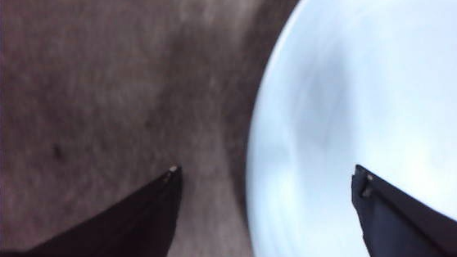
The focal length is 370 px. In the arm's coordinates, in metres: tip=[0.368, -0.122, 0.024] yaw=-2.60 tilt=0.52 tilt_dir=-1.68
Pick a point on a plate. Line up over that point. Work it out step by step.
Plate: at (392, 94)
Going straight down, the gripper lands at: (260, 175)
Error right in the image ~ 0.060 m
Error up in the image ~ 0.033 m
Image right, in the arm's axes = (cos(yaw), sin(yaw)) = (cos(-2.60), sin(-2.60)) = (-0.857, -0.516)
Image up, in the arm's axes = (-sin(yaw), cos(yaw)) = (0.516, -0.857)
Move = error right * image right + error up * image up = 0.060 * (-0.857, -0.516) + 0.033 * (0.516, -0.857) = (-0.034, -0.059) m
Target = tip + move = (0.368, -0.122) + (-0.034, -0.059) = (0.334, -0.181) m
Length of the move = sqrt((-0.034)**2 + (-0.059)**2) = 0.068 m
Already lined up (within 0.02 m)? 0.068 >= 0.02, so no
